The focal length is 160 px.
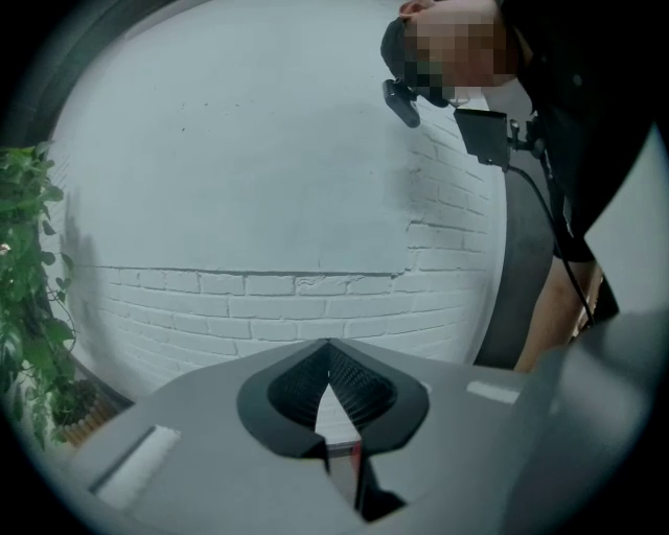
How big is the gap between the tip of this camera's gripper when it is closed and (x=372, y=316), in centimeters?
30.6

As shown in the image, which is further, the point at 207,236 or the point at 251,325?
the point at 251,325

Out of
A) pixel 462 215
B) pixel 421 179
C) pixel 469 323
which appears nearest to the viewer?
pixel 421 179

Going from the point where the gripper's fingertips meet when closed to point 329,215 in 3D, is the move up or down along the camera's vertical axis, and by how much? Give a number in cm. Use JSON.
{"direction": "up", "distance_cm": 16.1}

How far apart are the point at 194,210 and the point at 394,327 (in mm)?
583

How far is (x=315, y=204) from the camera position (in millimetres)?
314

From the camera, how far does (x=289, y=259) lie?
0.330 meters

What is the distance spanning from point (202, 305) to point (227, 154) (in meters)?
0.363

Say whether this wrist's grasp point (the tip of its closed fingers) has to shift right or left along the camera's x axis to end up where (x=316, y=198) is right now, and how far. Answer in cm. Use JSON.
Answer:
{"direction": "left", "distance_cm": 4.5}

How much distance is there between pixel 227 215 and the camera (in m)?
0.291

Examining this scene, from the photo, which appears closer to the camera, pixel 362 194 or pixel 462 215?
pixel 362 194

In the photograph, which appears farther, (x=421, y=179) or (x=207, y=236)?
(x=421, y=179)

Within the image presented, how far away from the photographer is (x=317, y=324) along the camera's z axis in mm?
373

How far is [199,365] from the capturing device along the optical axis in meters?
0.355

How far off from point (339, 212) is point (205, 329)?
453 millimetres

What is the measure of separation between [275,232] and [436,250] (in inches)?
16.05

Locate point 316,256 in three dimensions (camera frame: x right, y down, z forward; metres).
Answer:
(-0.038, -0.022, 0.337)

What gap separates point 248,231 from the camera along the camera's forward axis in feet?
1.001

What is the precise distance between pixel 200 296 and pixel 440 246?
63.9cm

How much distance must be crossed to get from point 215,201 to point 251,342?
0.350 metres

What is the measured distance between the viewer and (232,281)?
32.3 centimetres

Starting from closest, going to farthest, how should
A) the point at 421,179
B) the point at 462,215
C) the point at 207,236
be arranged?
1. the point at 207,236
2. the point at 421,179
3. the point at 462,215

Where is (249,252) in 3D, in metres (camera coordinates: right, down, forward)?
(-0.181, -0.031, 0.314)

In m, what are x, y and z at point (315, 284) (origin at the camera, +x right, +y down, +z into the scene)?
(-0.042, 0.041, 0.352)

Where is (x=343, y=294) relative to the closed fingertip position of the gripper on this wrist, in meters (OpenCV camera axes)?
(0.014, 0.011, 0.257)

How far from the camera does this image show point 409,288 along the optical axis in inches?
15.51

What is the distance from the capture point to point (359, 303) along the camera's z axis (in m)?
0.379
